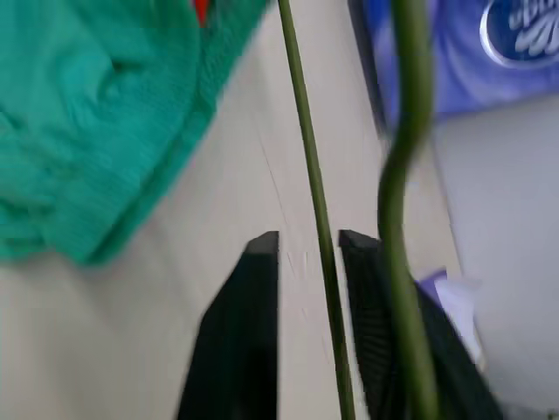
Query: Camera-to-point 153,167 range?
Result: 7.6 inches
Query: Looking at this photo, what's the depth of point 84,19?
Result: 7.5 inches
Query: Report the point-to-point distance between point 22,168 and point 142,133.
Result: 2.3 inches
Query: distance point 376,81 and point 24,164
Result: 17.0 inches
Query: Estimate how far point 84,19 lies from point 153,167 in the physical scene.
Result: 3.6 inches
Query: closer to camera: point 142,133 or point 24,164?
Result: point 24,164
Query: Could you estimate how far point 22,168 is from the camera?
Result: 6.4 inches
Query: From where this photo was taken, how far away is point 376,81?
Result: 18.7 inches
